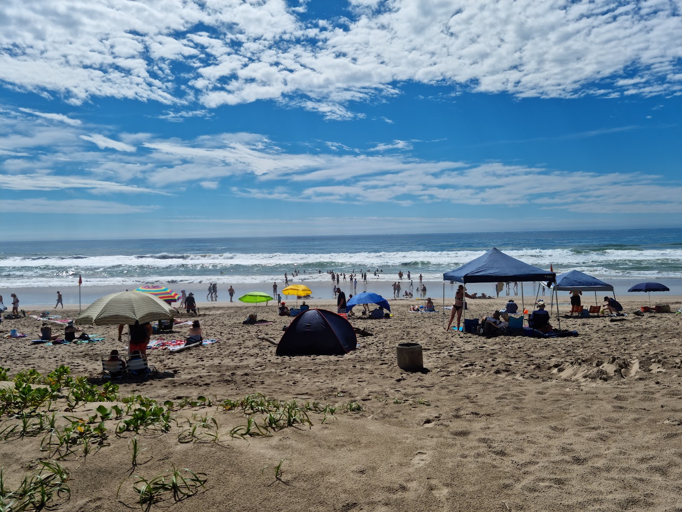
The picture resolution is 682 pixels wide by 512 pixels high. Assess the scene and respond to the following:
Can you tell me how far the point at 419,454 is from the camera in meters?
4.12

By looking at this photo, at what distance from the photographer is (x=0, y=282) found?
42.6m

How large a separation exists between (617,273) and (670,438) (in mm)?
40962

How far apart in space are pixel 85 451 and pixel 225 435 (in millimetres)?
1176

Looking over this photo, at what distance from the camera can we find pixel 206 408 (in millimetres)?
5195

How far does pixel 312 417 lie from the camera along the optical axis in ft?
16.5

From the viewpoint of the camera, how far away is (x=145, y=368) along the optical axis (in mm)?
8422

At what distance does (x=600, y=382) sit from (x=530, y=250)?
6565 cm

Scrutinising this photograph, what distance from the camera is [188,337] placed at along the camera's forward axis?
40.5 feet

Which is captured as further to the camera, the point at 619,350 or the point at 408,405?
the point at 619,350

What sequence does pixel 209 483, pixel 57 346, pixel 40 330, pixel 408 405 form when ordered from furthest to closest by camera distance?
pixel 40 330, pixel 57 346, pixel 408 405, pixel 209 483

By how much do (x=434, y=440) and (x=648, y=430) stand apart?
7.55 ft

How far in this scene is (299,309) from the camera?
20.1 meters

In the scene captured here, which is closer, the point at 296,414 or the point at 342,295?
the point at 296,414

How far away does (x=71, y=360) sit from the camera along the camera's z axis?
10.6 m

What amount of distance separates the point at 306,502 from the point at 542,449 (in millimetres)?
2448

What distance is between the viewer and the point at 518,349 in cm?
988

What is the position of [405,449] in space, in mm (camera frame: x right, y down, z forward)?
(624, 1881, 4211)

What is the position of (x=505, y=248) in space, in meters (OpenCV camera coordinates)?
(29.46, -1.41, 77.38)

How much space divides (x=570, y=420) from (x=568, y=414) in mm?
258

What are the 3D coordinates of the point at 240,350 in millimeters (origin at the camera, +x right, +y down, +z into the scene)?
(-2659, 2479, 11414)

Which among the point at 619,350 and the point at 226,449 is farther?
the point at 619,350

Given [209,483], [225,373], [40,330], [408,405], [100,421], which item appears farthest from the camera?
[40,330]
